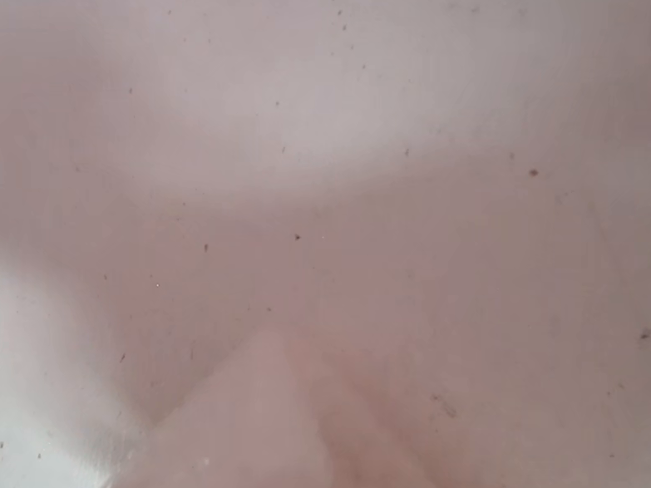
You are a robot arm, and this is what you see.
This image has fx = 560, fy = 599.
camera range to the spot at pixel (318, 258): 19.1 centimetres
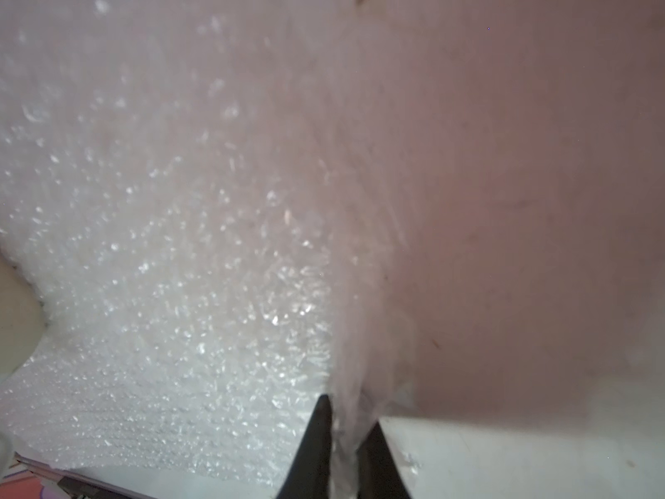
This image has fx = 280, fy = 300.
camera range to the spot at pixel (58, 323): 14.8 centimetres
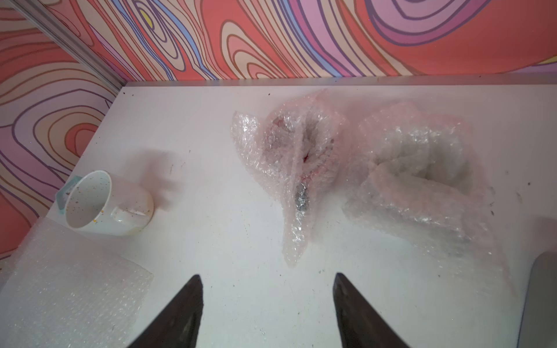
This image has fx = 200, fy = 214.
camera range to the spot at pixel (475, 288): 21.6 centimetres
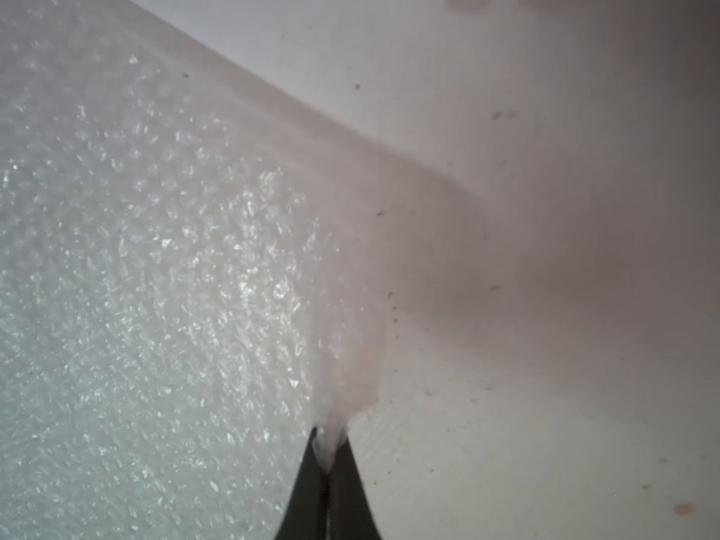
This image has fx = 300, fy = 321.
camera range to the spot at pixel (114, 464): 15.7 centimetres
